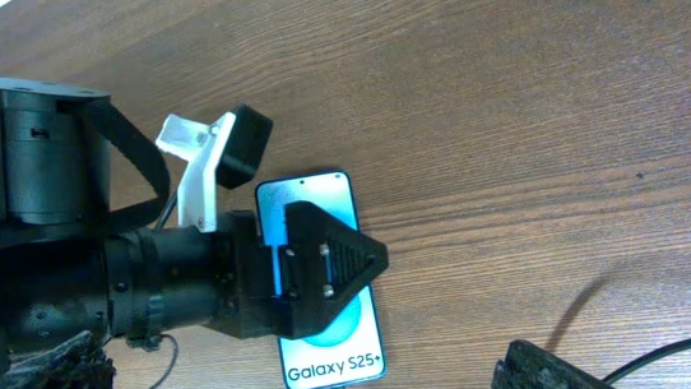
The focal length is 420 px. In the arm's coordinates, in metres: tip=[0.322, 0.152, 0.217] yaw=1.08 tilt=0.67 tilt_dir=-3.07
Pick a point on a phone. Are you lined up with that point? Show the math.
Phone: at (334, 359)
Spot straight below the gripper: (430, 290)
Offset right in the image ≈ -0.065 m
Offset up in the image ≈ -0.050 m
Image right, in the arm's axes = (cos(yaw), sin(yaw)) = (cos(1.08), sin(1.08)) = (0.471, 0.882)
Image up, in the arm's axes = (-sin(yaw), cos(yaw)) = (-0.882, 0.471)
Move = offset right × image right + offset up × image up = -0.065 × (0.471, 0.882) + (-0.050) × (-0.882, 0.471) = (0.013, -0.081) m
Goal = tip + move = (0.322, 0.152) + (0.013, -0.081) = (0.335, 0.071) m
Length of the move = √(0.013² + (-0.081)²) = 0.082 m
Lined up (within 0.02 m)? 0.082 ≥ 0.02, so no
